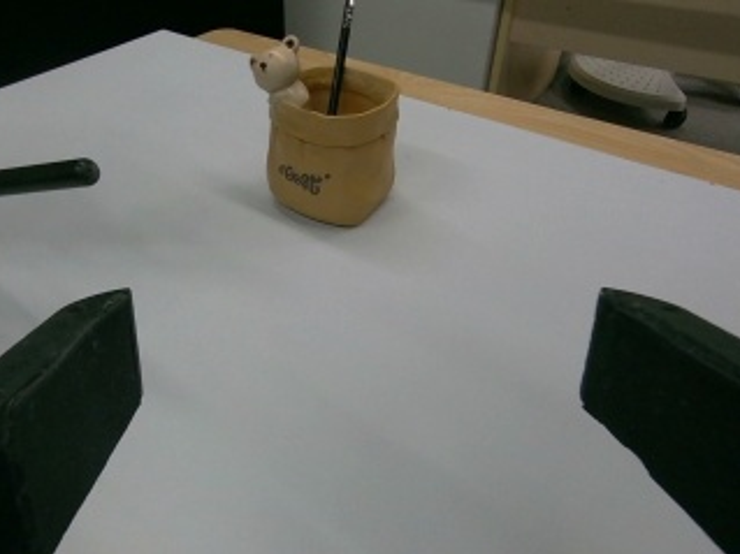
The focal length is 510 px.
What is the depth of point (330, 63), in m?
0.58
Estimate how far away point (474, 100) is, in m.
0.50
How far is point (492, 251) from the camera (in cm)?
30.3
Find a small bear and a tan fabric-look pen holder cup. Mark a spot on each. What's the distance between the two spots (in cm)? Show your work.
Small bear: pixel (277, 63), depth ≈ 27.8 cm
Tan fabric-look pen holder cup: pixel (330, 151), depth ≈ 28.7 cm
Difference in the image plane ≈ 5.5 cm
Depth difference = 28.7 - 27.8 = 0.9 cm
Distance = √(difference in the image plane² + depth difference²) = √(5.5² + 0.9²) = 5.6 cm
